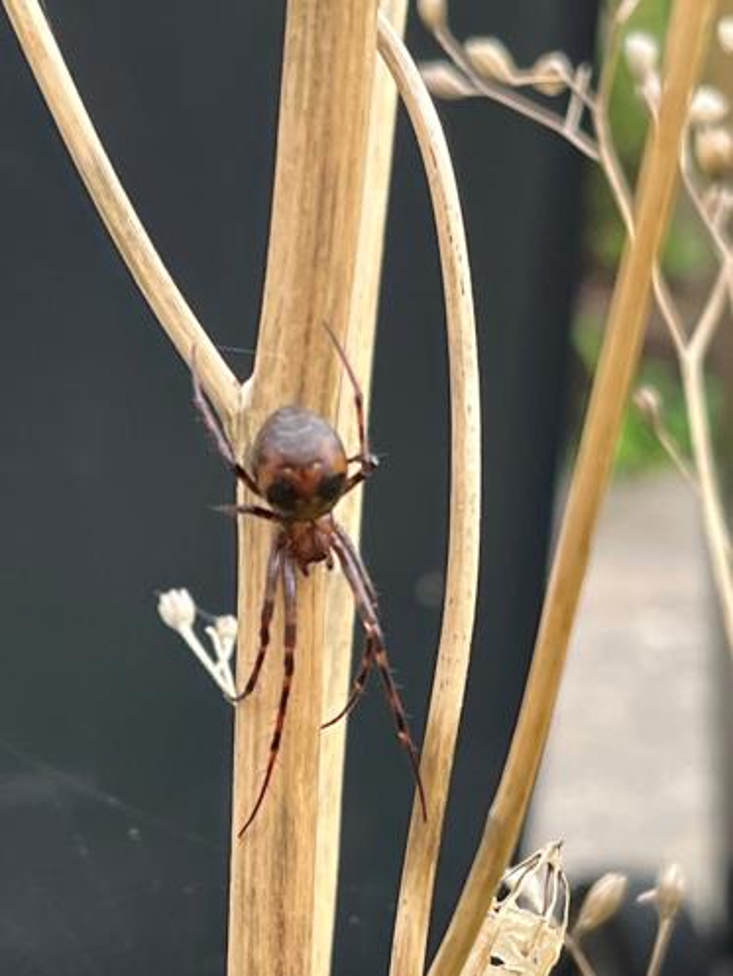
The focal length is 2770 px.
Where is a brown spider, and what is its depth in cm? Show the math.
Location: (307, 539)
Edges: (327, 326), (425, 813)
Apparent span = √((425 − 327)² + (813 − 326)²) = 497 px
Real span ≈ 2.7 cm
Depth = focal length × real span / apparent span = 2770 × 2.7 / 497 = 15.0 cm
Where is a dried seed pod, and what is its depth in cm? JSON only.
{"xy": [525, 920], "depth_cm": 16.2}
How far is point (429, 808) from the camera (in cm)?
15.0
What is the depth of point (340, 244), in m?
0.139
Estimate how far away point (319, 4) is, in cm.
13.5
